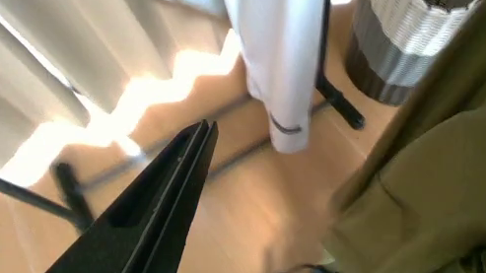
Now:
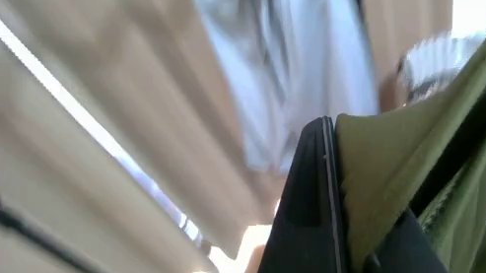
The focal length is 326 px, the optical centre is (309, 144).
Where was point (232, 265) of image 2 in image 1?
[108, 120]
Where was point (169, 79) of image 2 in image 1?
out of view
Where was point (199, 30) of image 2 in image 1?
out of view
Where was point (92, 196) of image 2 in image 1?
out of view
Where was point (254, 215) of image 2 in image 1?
[144, 62]
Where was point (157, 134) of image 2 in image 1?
out of view
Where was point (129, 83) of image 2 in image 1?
out of view
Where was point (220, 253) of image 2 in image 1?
[92, 104]
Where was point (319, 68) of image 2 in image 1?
out of view
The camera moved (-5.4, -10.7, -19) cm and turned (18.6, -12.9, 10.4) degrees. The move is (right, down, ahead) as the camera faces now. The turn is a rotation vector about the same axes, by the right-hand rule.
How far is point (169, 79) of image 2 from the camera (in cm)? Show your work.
Match in image 1: out of view, so can't triangulate
Depth ~ 85.3 cm
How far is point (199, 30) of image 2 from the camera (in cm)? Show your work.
Match in image 1: out of view, so can't triangulate
Depth ~ 84.4 cm
